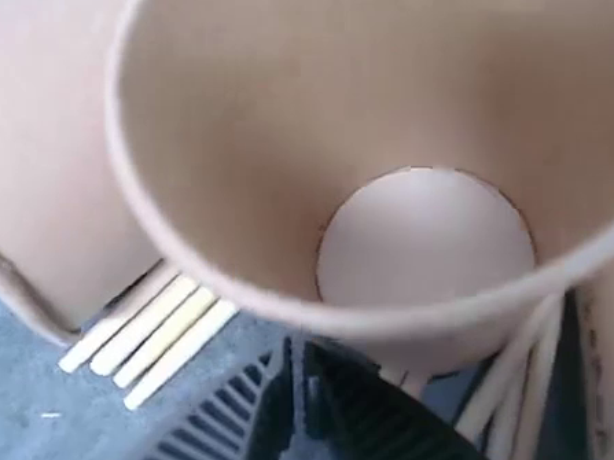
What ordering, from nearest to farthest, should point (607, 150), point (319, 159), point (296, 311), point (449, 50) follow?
point (296, 311), point (607, 150), point (449, 50), point (319, 159)

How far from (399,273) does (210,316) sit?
0.047 m

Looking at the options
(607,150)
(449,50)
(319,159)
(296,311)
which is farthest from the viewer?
(319,159)

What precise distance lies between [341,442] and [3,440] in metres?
0.096

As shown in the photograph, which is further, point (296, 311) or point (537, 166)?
point (537, 166)

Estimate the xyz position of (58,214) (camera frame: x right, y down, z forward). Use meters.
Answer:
(-0.042, -0.002, 0.108)

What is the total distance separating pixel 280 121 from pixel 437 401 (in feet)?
0.244

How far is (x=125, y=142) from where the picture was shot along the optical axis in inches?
2.94

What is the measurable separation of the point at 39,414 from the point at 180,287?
0.044 meters

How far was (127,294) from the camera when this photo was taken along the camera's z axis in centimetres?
15.7

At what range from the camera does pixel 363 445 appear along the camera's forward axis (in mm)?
94

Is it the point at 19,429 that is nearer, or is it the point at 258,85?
the point at 258,85

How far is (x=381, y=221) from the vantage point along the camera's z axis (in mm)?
154

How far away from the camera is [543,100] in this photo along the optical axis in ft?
0.353

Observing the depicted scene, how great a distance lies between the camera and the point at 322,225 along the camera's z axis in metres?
0.151

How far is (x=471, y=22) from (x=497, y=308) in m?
0.066

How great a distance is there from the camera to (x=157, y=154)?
0.266 feet

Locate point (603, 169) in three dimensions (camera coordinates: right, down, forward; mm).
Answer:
(44, -9, 91)

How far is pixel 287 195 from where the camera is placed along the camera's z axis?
0.129 m

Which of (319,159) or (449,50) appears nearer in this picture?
(449,50)

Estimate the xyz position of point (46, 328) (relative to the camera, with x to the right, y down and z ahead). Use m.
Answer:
(-0.048, 0.018, 0.117)

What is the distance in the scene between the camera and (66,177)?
107 millimetres
